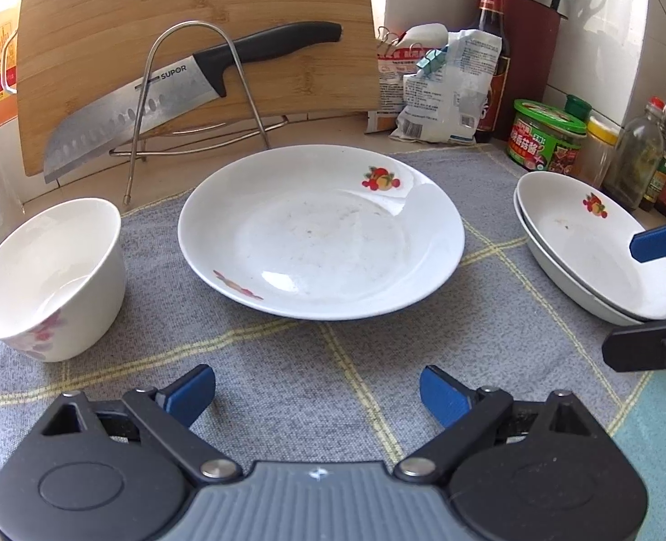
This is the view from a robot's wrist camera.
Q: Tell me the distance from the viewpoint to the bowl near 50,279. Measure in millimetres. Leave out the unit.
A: 163
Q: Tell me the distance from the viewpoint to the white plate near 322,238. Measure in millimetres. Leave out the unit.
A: 220
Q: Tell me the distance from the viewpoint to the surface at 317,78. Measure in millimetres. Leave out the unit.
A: 269
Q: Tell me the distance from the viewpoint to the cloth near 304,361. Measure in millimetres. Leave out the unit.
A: 162
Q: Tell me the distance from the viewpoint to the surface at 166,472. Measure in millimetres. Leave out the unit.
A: 49
